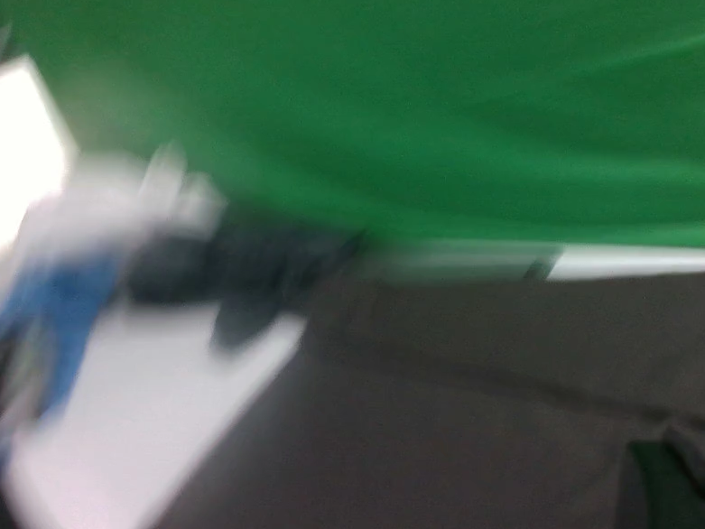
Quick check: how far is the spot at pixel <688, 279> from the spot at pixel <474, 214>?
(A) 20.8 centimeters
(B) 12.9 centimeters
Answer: A
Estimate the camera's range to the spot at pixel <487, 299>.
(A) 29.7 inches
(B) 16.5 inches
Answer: A
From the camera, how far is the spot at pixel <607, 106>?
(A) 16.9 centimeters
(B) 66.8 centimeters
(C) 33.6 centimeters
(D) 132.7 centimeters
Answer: B
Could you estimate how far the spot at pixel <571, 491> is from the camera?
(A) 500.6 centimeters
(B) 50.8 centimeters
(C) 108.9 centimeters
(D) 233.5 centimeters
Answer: B
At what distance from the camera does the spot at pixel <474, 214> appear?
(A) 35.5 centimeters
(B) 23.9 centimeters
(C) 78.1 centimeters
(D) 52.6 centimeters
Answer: C
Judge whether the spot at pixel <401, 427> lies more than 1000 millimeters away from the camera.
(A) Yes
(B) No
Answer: B
